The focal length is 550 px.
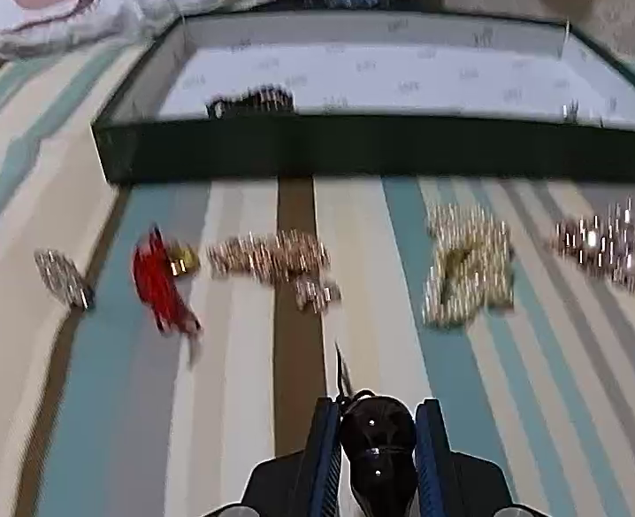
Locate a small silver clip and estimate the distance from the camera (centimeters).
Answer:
(61, 279), 20.5 centimeters

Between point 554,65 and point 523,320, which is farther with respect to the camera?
point 554,65

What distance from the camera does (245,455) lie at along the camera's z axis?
0.151 metres

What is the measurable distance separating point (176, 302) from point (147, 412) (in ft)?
0.144

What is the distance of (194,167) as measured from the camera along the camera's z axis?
26.2 centimetres

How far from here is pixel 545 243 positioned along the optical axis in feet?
0.742

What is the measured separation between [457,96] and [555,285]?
0.186 m

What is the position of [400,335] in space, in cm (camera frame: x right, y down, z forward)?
(2.9, 2.6, 18.7)

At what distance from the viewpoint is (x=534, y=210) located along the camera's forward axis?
0.804 ft

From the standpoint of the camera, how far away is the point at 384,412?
0.375 feet

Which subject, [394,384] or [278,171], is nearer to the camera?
[394,384]

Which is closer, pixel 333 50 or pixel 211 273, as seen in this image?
pixel 211 273

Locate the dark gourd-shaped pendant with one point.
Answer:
(375, 455)

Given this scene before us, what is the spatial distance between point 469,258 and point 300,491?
13.6 centimetres

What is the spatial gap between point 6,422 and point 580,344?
0.667 ft

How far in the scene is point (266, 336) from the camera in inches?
7.36

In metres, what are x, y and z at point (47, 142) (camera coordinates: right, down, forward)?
(-0.172, -0.074, 0.309)

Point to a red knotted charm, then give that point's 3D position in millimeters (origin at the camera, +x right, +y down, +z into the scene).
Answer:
(158,289), at (-58, 11, 193)

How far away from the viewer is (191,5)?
27.81 inches

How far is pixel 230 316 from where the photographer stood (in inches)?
7.64
